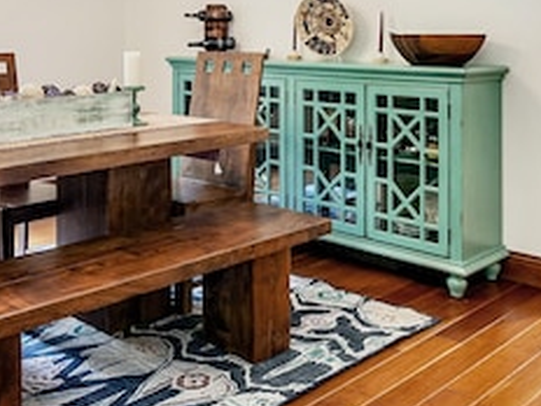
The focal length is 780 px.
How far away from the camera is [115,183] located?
2.80 m

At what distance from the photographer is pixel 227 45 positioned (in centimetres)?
482

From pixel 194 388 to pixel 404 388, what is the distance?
708 millimetres

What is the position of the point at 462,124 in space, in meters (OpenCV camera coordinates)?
(0.82, -0.36, 3.65)

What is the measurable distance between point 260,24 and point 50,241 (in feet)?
6.06

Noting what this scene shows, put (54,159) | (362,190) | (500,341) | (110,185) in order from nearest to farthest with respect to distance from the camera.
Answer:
(54,159) → (110,185) → (500,341) → (362,190)

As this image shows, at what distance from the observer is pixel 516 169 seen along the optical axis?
3.97 meters

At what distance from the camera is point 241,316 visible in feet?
9.59

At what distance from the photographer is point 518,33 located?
3833 mm

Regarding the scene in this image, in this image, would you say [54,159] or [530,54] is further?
[530,54]

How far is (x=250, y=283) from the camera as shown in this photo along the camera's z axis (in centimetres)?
287

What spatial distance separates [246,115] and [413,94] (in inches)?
32.9

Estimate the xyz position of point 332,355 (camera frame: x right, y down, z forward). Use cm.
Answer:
(20, 55, 303)

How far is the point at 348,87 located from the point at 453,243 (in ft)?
2.85

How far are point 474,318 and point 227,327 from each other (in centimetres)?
115

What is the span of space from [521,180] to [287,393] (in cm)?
183

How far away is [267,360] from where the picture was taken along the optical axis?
9.63 ft

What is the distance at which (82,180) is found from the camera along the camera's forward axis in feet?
9.64

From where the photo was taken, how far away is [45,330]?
3085mm

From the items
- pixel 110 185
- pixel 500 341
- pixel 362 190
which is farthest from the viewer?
pixel 362 190

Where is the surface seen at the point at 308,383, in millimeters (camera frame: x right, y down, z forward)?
(109, 599, 2792)

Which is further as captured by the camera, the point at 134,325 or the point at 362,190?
the point at 362,190

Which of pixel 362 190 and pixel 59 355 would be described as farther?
pixel 362 190
